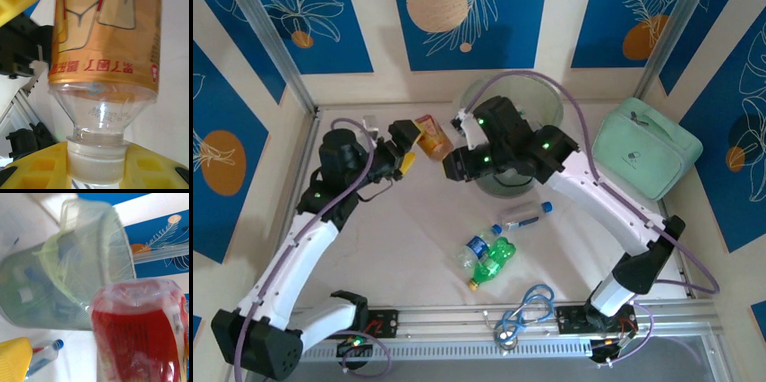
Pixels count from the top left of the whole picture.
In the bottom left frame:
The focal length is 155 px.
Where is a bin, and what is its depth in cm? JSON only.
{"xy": [70, 283], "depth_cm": 24.5}
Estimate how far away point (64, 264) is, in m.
0.240
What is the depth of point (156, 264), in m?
0.865
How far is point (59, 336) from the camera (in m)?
0.539
